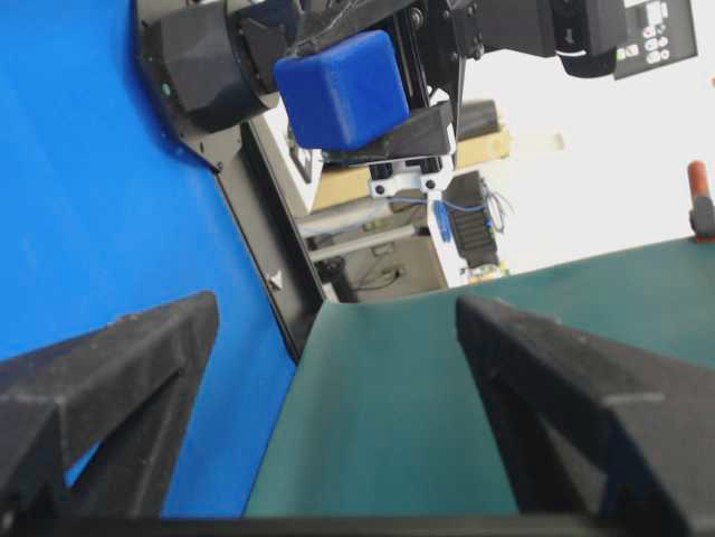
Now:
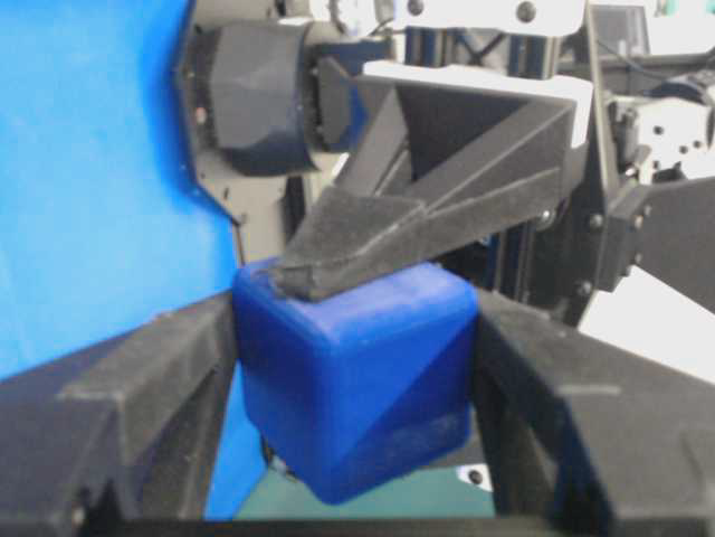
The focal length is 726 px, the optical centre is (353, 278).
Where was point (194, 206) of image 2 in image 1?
[180, 164]
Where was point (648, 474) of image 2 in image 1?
on the gripper
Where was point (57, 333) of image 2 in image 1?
[120, 265]
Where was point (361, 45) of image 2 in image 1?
[268, 2]
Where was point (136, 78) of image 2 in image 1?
[113, 71]
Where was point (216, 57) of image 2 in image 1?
[163, 42]
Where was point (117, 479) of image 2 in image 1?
on the gripper
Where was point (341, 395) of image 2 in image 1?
[339, 77]
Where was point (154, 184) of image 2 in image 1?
[148, 149]
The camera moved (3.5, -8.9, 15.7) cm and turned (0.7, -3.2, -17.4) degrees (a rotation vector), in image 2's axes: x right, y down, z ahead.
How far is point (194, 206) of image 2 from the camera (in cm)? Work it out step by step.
Match in image 1: (180, 164)
Lens distortion: small
Corrected for the turn = (180, 164) rotated by (-0.7, 3.2, 17.4) degrees = (262, 134)
Disparity in y = 134 − 206 = -72 px
Pixels from centre = 134 − 278 = -144 px
Depth = (focal length × move down − pixels from centre × move ahead) ÷ disparity = (726 × (-8.9) − (-144) × 15.7) ÷ (-72) = (-6461.4 − (-2260.8)) ÷ (-72) = -4200.6 ÷ (-72) = 58.3 cm
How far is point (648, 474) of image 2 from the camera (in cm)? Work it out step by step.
Match in image 1: it moves with the camera, so can't triangulate
Estimated depth ≈ 7.8 cm
